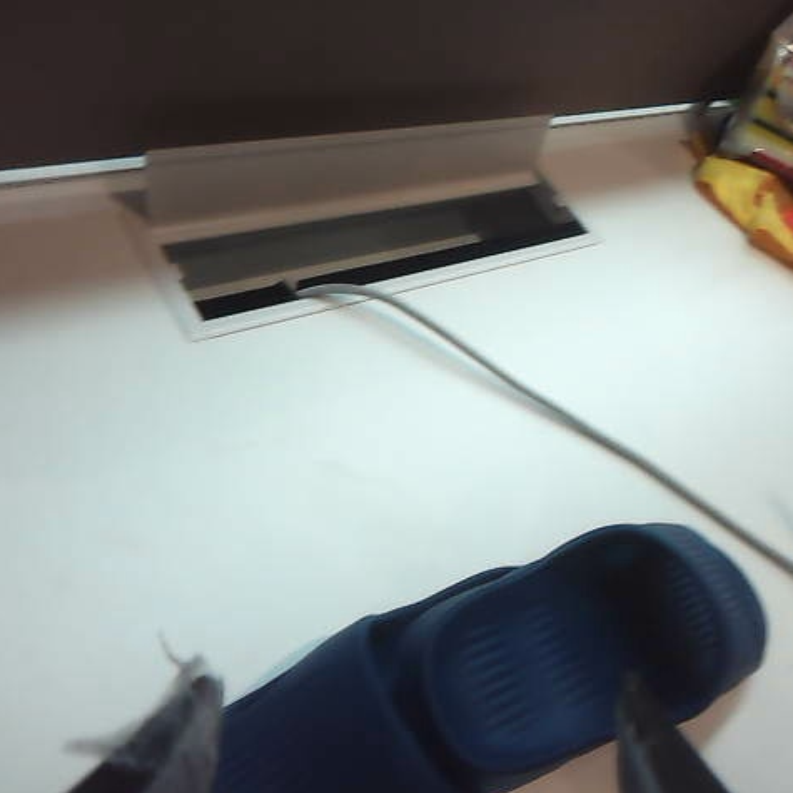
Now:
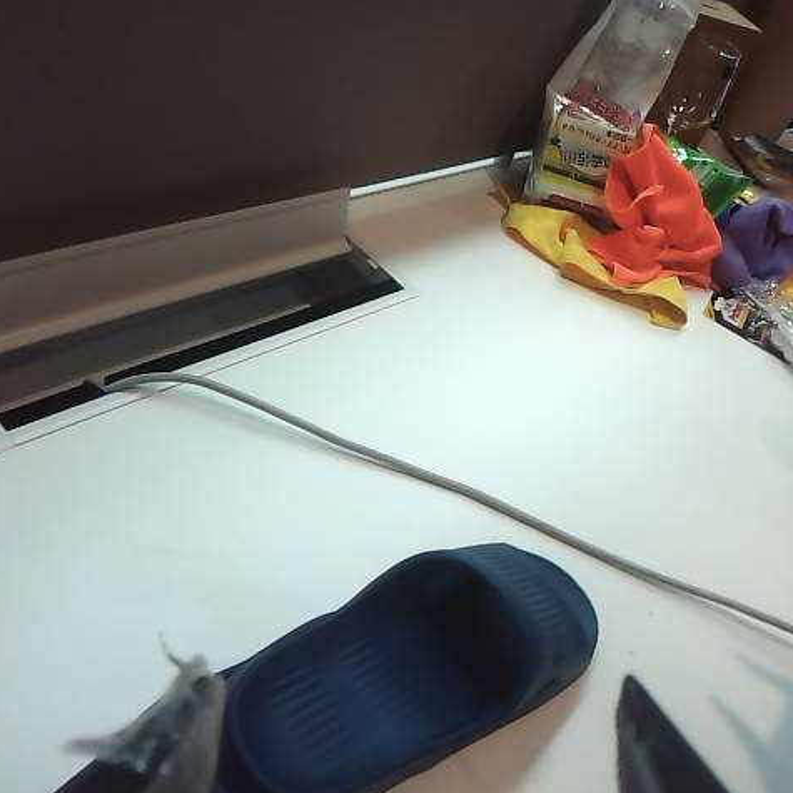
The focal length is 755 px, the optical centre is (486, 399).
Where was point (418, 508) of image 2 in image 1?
[588, 469]
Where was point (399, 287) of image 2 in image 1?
[584, 231]
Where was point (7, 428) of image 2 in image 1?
[204, 318]
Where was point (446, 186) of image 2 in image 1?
[637, 127]
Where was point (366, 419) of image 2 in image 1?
[542, 367]
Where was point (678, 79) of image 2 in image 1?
out of view
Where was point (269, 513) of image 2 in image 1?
[444, 449]
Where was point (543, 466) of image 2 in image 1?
[716, 447]
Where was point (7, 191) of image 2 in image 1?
[231, 71]
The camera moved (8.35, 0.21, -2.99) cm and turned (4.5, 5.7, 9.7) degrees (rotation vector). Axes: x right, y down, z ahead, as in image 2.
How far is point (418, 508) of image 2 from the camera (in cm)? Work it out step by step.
In image 1: (588, 469)
Lens distortion: small
With the camera's turn undone = (588, 469) rotated by (-4.5, -5.7, -9.7) degrees = (529, 516)
Disparity in x = 529 - 418 = 111 px
Pixels from centre = 529 - 486 = 43 px
Depth = (focal length × move right - pixels from centre × move ahead) / disparity = (755 × 8.35 - 43 × (-2.99)) / 111 = (6304.25 - (-128.57)) / 111 = 6432.82 / 111 = 58.0 cm
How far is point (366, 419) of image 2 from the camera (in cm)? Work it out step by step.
In image 1: (542, 367)
Lens distortion: small
With the camera's turn undone = (542, 367) rotated by (-4.5, -5.7, -9.7) degrees = (466, 423)
Disparity in x = 466 - 366 = 100 px
Pixels from centre = 466 - 486 = -20 px
Depth = (focal length × move right - pixels from centre × move ahead) / disparity = (755 × 8.35 - (-20) × (-2.99)) / 100 = (6304.25 - 59.8) / 100 = 6244.45 / 100 = 62.4 cm
